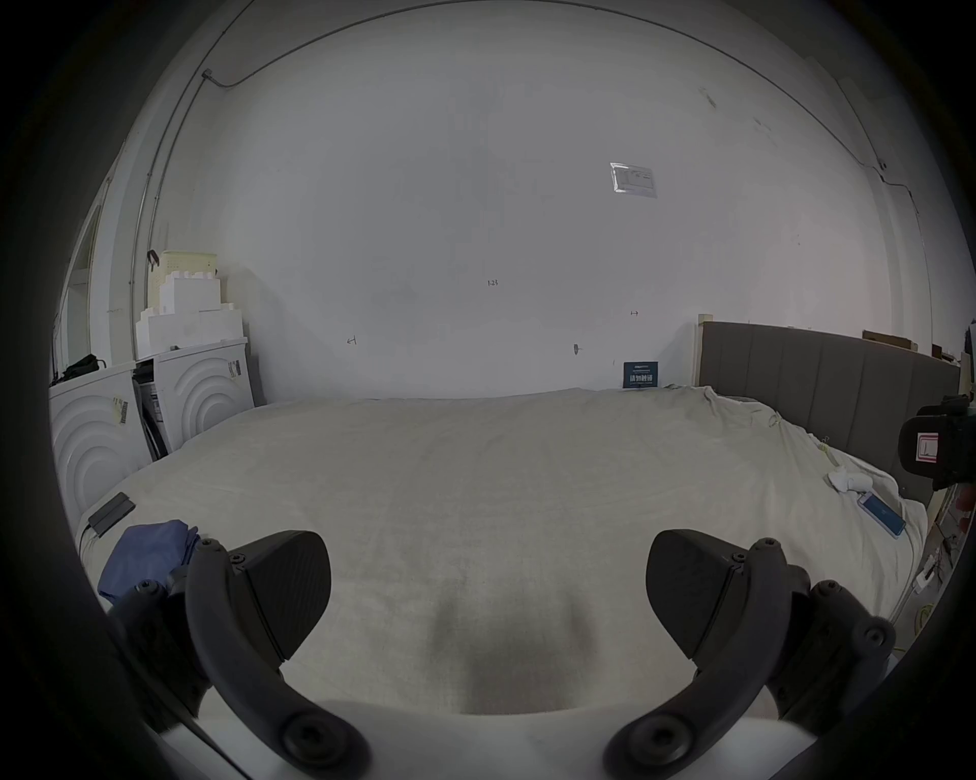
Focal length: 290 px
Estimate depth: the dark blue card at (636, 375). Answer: ~116 cm
